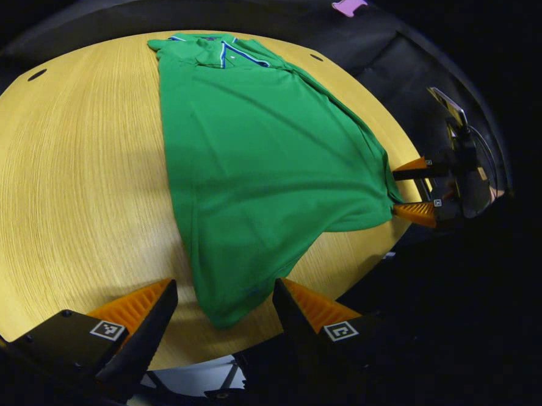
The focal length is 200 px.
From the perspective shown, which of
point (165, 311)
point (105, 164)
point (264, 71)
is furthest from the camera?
point (264, 71)

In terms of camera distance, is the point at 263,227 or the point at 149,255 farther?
the point at 263,227

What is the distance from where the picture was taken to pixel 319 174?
20.6 cm

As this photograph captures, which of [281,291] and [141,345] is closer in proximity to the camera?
[141,345]

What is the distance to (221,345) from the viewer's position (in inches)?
4.37

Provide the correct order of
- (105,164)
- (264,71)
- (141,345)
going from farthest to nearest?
1. (264,71)
2. (105,164)
3. (141,345)

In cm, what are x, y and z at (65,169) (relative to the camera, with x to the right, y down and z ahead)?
(-17.2, -3.7, 9.4)

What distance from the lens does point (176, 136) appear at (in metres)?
0.15

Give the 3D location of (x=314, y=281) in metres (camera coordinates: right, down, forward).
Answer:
(0.043, 0.080, 0.163)

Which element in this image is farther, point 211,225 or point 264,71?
point 264,71

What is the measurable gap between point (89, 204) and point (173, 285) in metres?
0.10

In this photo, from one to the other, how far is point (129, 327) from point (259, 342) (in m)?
0.11

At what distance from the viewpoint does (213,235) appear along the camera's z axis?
5.29 inches

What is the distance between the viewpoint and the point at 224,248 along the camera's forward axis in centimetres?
13.5

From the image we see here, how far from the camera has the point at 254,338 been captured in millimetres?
125

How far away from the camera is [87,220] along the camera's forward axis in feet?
0.31

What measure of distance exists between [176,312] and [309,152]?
0.705 ft

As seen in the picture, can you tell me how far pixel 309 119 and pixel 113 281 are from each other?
0.955 feet

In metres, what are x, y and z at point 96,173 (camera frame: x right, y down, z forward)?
(-0.137, -0.029, 0.109)

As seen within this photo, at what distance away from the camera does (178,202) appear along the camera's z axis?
13.2 cm

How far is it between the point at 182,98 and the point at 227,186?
13.0 centimetres

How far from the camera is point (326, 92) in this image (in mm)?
295

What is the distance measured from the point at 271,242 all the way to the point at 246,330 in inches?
3.40
